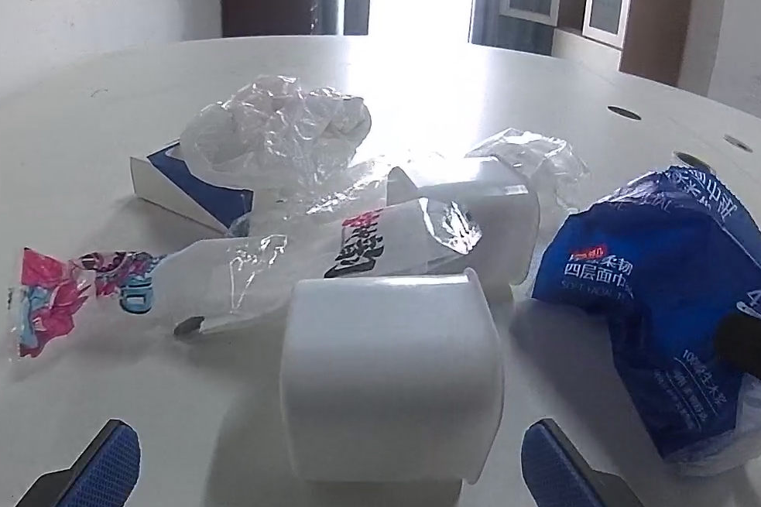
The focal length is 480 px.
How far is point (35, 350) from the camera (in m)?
0.187
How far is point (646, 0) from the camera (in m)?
1.619
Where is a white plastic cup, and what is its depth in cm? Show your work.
Pixel: (393, 364)
Edge pixels: (280, 376), (502, 376)
Span in pixels = 502 − 280 = 222 px
Physical span ≈ 6.4 cm
Depth = focal length × physical span / span in pixels = 480 × 6.4 / 222 = 13.8 cm
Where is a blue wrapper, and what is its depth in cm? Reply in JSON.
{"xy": [669, 253], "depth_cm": 16.0}
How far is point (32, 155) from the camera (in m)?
0.423
